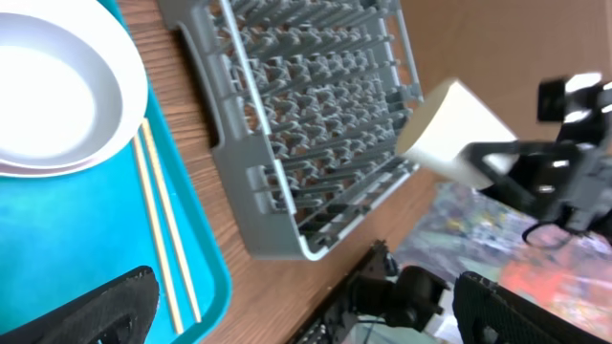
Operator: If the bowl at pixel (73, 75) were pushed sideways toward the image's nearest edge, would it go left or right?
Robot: Left.
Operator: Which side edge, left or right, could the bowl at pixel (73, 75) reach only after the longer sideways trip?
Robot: Right.
